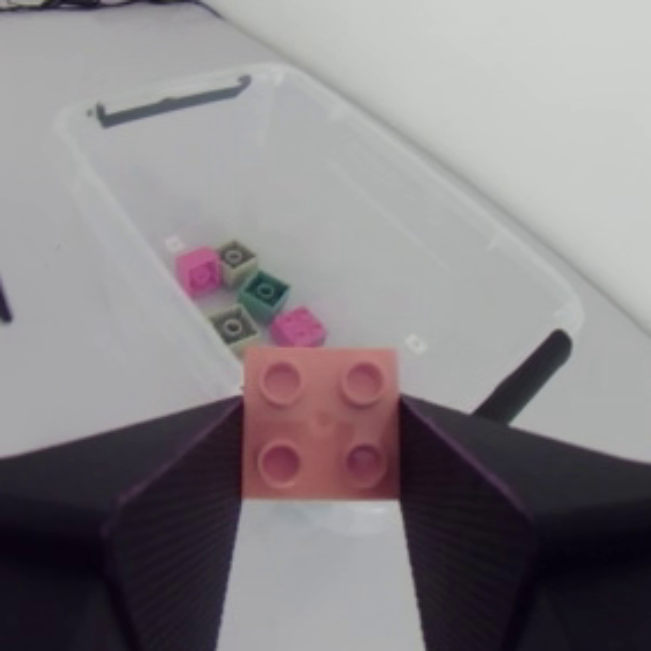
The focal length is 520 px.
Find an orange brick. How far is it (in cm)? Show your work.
Pixel: (320, 401)
Edge pixels: (319, 497), (322, 347)
Size in pixels = √((322 - 319)² + (497 - 347)²) = 150 px
Real size ≈ 3.0 cm
Distance from the camera = focal length · real size / size in pixels = 520 · 3.0 / 150 = 10.4 cm
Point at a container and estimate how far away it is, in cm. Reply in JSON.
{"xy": [373, 182], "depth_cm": 34.2}
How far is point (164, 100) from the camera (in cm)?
32.5
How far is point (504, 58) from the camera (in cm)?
55.6
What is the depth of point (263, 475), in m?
0.094
